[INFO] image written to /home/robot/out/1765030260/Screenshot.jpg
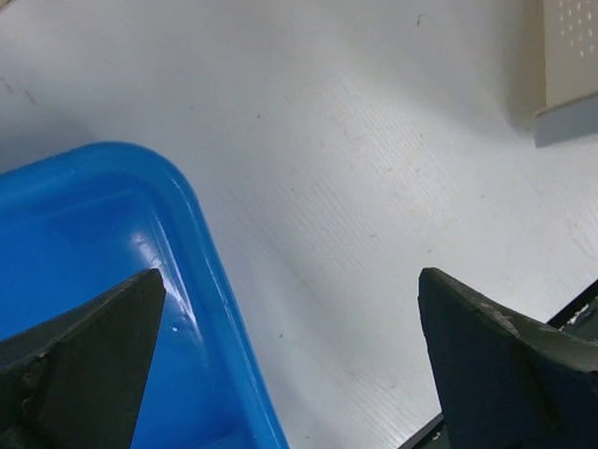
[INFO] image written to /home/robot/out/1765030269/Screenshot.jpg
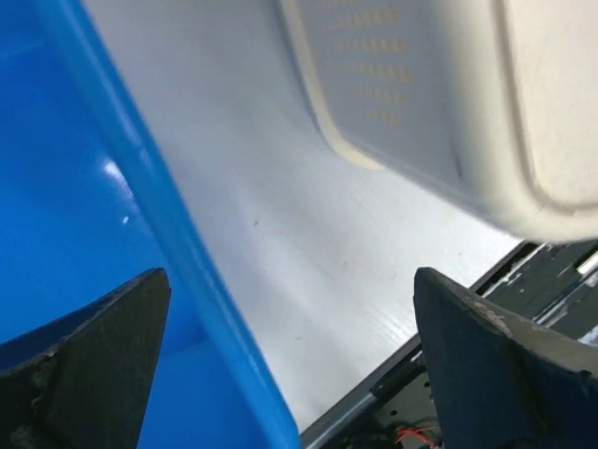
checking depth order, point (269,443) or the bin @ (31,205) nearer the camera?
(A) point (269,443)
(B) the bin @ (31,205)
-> (A) point (269,443)
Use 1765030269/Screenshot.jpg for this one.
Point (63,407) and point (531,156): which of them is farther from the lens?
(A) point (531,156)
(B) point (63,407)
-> (A) point (531,156)
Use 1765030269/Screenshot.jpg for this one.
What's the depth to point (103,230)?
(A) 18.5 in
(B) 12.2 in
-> (B) 12.2 in
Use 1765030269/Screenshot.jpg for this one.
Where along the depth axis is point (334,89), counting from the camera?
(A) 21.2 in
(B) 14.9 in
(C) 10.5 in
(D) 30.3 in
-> (C) 10.5 in
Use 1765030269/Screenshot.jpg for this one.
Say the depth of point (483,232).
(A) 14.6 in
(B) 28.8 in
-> (A) 14.6 in
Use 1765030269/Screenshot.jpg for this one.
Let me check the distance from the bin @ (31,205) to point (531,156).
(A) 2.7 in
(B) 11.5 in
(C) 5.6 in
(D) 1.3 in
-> (B) 11.5 in
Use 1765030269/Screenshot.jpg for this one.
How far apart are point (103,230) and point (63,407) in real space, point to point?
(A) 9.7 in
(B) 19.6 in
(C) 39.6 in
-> (A) 9.7 in
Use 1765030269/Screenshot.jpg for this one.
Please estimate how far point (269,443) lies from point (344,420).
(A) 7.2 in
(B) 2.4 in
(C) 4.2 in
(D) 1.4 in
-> (A) 7.2 in
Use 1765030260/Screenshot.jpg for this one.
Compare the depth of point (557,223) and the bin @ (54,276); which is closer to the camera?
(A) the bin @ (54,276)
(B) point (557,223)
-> (A) the bin @ (54,276)
